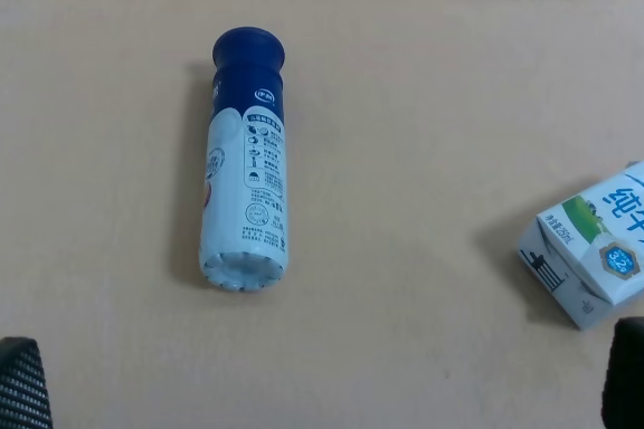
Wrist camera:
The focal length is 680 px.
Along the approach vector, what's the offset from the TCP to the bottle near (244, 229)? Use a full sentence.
Ignoring sideways offset, the bottle near (244, 229) is ahead of the fingertips along the approach axis by 9.0 inches.

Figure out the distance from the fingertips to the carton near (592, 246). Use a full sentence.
The gap between the jaw tips and the carton is about 11.7 inches.

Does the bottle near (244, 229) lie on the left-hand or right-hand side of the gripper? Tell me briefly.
The bottle near (244, 229) lies to the gripper's left.

